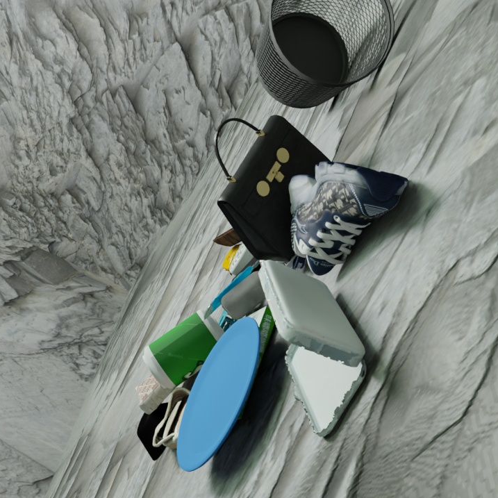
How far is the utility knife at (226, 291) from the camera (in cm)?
110.0
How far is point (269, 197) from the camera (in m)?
0.89
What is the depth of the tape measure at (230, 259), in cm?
136.5
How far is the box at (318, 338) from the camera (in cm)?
70.2
